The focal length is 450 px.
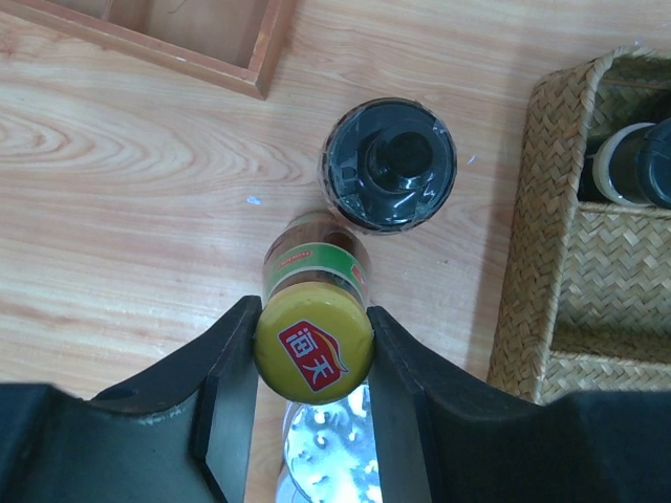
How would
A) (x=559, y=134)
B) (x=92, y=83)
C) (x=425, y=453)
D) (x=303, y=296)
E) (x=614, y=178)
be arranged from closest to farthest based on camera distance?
(x=425, y=453)
(x=303, y=296)
(x=614, y=178)
(x=559, y=134)
(x=92, y=83)

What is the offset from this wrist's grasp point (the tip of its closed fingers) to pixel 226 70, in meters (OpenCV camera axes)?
(-0.052, -0.118, 0.095)

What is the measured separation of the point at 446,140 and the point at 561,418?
16.7 centimetres

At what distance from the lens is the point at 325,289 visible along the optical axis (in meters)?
0.120

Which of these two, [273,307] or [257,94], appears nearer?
[273,307]

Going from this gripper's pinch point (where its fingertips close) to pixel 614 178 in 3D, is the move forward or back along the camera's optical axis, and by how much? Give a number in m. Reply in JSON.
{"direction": "forward", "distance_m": 0.073}

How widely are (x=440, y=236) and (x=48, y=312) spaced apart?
0.908 feet

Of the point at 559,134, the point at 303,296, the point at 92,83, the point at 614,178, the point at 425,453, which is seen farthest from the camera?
the point at 92,83

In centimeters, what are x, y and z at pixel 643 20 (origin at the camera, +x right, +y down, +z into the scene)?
(19.4, -14.6, 29.4)

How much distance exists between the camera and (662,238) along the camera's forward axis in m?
0.311

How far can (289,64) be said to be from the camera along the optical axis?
0.290 meters

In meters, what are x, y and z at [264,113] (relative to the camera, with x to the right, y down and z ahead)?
(-0.047, -0.090, 0.294)

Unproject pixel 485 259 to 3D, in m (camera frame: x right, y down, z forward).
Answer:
(0.101, 0.005, 0.311)

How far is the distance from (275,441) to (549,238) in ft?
0.747

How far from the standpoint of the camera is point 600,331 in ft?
1.042

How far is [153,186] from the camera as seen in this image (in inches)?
11.70

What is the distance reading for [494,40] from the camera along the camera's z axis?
293 mm

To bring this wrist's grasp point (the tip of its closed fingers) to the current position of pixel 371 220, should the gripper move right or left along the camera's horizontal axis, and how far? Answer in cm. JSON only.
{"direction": "right", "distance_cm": 2.3}

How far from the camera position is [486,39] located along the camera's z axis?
0.293 meters

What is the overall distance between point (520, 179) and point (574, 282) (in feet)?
0.269

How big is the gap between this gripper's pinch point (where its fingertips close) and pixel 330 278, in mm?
22

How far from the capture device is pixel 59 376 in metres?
0.312

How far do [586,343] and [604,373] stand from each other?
0.059 m

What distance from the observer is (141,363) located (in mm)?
313

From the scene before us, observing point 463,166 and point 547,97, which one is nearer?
point 547,97

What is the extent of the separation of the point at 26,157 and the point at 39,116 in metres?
0.029
